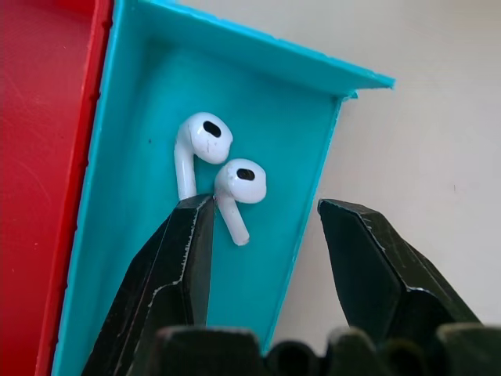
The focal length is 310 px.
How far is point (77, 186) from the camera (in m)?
0.087
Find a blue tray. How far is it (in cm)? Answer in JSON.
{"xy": [180, 62], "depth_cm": 12.1}
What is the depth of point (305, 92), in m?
0.131
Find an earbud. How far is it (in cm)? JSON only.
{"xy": [204, 136], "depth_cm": 11.3}
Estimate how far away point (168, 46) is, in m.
0.117
